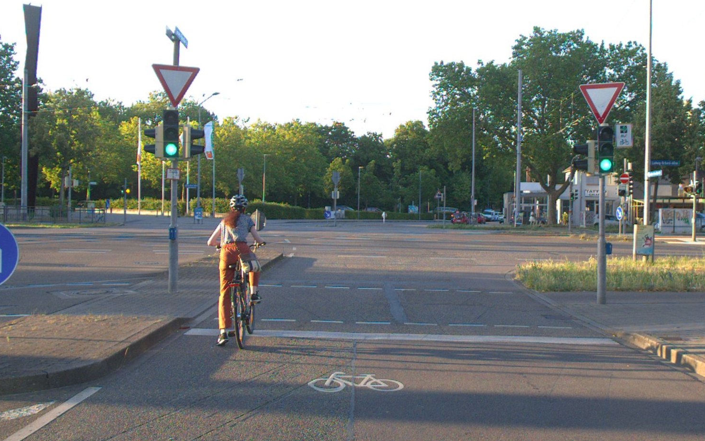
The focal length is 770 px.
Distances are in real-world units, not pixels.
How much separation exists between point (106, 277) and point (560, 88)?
53.9 meters

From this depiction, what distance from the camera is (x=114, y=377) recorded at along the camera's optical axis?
24.0 ft

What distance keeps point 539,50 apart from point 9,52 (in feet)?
158

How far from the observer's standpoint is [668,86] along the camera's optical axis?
5763 cm

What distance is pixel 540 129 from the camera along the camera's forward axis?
2828 inches

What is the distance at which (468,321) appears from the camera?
38.2 feet

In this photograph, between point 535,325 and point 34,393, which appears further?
point 535,325

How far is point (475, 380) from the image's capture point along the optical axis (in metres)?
7.41

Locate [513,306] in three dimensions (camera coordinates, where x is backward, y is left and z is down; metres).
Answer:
(-13.62, -2.87, 1.47)

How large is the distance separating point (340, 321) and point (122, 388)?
189 inches

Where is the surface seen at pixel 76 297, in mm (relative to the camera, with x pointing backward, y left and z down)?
(-13764, 4815, 1274)

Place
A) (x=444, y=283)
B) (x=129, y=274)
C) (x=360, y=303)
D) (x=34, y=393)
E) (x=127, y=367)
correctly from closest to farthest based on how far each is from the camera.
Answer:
1. (x=34, y=393)
2. (x=127, y=367)
3. (x=360, y=303)
4. (x=444, y=283)
5. (x=129, y=274)

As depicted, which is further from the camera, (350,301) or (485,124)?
(485,124)

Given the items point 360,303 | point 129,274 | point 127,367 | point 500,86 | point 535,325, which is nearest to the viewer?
point 127,367

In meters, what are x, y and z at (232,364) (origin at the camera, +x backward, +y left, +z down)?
(-7.97, 1.22, 1.40)

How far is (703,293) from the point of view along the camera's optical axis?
50.1 ft

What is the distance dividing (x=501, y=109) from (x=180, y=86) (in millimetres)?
52283

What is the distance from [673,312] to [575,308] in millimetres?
1700

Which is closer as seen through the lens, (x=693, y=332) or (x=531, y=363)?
(x=531, y=363)

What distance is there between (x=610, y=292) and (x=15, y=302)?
37.1 feet

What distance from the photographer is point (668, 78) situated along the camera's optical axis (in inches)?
2308

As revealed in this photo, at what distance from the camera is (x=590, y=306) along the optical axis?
44.8 feet

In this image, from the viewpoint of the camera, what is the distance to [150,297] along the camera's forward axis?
44.9 feet
